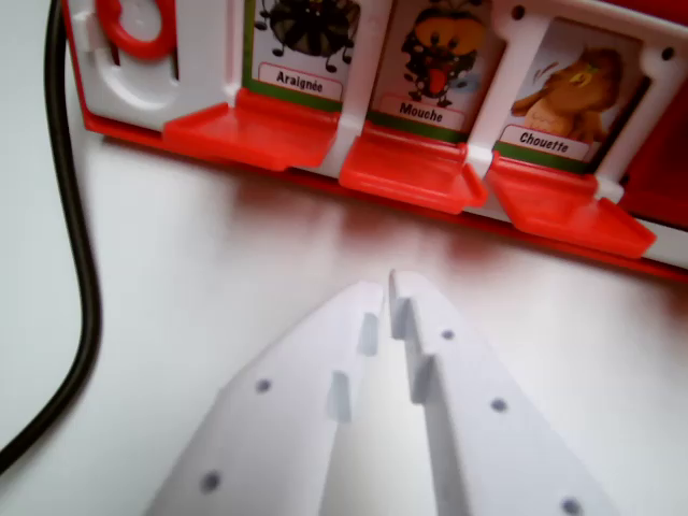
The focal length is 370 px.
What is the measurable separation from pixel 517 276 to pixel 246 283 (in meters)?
0.076

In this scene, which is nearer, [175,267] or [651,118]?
[651,118]

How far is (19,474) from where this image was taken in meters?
0.091

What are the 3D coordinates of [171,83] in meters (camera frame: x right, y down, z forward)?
(-0.044, -0.041, 0.092)

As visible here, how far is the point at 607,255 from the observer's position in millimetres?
100

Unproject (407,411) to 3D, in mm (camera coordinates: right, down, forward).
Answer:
(16, 43, 98)

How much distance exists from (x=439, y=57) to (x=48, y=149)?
0.361ft

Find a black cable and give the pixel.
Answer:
[85, 269]

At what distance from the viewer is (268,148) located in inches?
2.63

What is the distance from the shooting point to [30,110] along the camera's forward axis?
109mm

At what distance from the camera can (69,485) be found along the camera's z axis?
0.301 ft

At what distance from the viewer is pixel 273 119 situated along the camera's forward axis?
8.7 cm

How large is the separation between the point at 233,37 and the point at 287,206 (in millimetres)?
44

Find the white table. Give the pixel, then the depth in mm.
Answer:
(215,269), 103 mm

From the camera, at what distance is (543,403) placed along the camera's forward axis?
100 millimetres

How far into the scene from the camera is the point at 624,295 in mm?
106

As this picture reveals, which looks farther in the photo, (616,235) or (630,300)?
(630,300)
